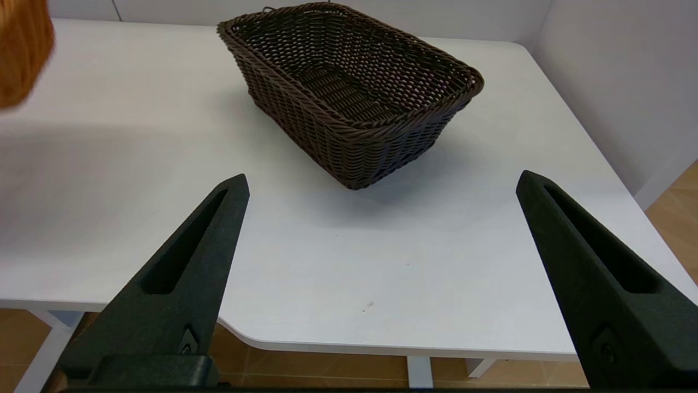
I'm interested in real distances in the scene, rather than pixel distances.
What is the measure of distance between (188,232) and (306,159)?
323 mm

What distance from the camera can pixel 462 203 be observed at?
368mm

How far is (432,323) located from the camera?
272mm

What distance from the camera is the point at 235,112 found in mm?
474

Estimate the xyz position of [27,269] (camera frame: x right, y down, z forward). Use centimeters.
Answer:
(-26.8, 5.9, 29.1)

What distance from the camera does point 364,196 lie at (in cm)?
37.0

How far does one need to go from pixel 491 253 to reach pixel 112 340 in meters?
0.312

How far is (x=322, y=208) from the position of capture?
355 mm

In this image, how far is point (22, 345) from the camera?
896 millimetres

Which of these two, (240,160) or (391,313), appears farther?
(240,160)

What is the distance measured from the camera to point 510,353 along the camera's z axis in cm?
26.1

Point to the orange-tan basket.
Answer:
(21, 49)

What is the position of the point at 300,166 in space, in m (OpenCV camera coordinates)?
(-0.056, -0.036, 0.399)

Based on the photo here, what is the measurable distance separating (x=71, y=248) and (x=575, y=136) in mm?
584

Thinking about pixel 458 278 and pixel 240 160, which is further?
pixel 240 160

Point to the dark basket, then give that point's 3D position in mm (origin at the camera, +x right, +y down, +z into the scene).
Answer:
(349, 93), at (0, -151, 504)

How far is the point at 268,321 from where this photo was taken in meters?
0.267

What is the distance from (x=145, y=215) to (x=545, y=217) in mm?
346

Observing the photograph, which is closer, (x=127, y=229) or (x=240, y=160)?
(x=127, y=229)
